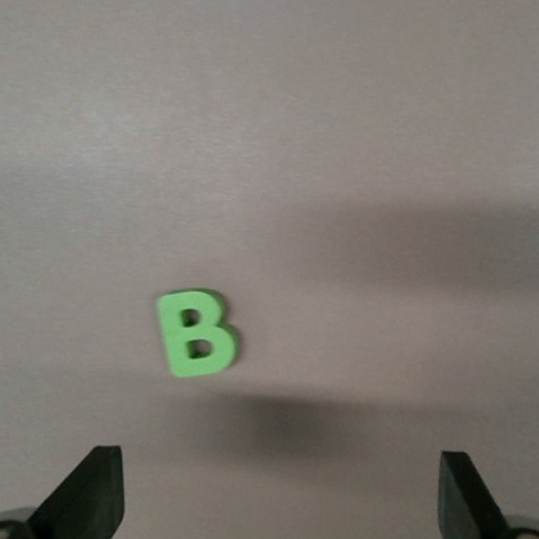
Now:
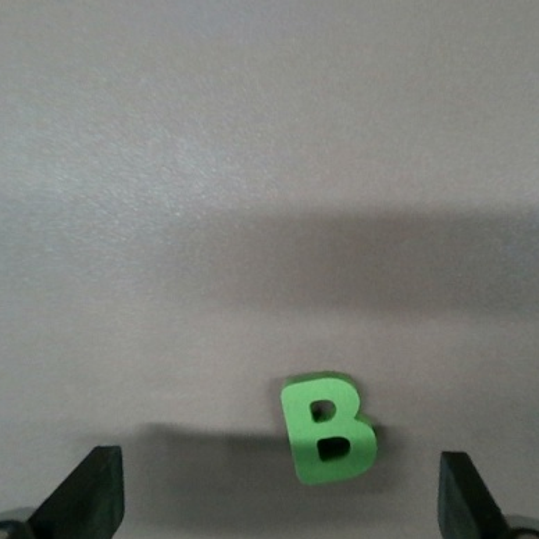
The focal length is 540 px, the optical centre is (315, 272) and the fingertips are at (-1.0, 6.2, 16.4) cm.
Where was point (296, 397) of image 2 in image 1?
[168, 307]
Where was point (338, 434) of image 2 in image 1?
[201, 337]
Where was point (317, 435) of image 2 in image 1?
[185, 337]
